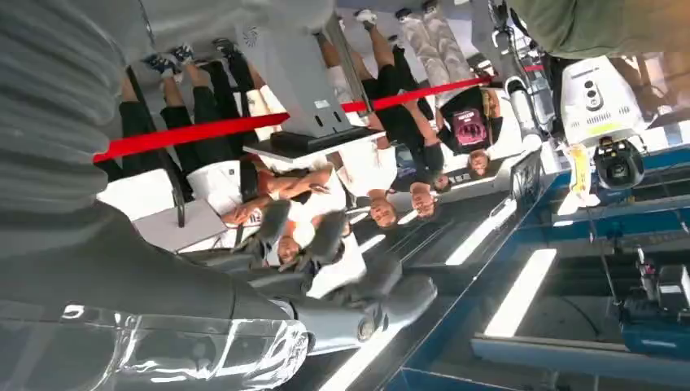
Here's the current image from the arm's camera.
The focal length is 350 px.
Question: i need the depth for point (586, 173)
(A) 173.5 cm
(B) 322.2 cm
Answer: A

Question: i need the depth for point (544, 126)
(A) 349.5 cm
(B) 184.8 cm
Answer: B

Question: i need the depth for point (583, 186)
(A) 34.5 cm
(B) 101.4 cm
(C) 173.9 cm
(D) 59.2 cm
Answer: C

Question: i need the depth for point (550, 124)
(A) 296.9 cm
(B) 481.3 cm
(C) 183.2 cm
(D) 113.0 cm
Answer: C

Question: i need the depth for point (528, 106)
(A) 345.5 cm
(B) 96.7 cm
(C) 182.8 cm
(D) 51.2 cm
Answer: C

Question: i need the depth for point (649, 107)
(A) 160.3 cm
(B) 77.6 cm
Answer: A

